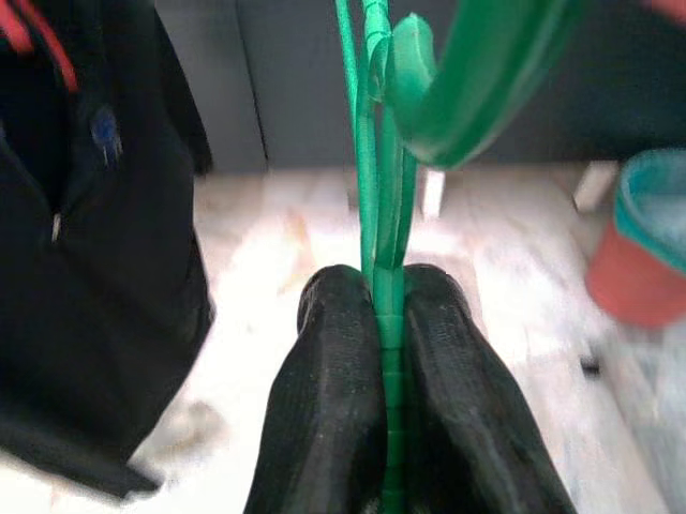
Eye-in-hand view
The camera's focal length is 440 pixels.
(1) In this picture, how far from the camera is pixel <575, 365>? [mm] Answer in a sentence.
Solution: From the lens, pixel <575, 365> is about 843 mm away.
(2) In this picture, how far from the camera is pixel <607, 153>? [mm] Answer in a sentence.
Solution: From the lens, pixel <607, 153> is about 854 mm away.
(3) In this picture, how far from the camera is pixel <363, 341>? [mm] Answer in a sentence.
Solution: From the lens, pixel <363, 341> is about 66 mm away.
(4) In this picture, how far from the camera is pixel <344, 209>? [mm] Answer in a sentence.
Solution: From the lens, pixel <344, 209> is about 1110 mm away.
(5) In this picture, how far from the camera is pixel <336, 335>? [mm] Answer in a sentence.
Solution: From the lens, pixel <336, 335> is about 67 mm away.
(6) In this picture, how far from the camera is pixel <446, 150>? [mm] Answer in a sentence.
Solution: From the lens, pixel <446, 150> is about 60 mm away.
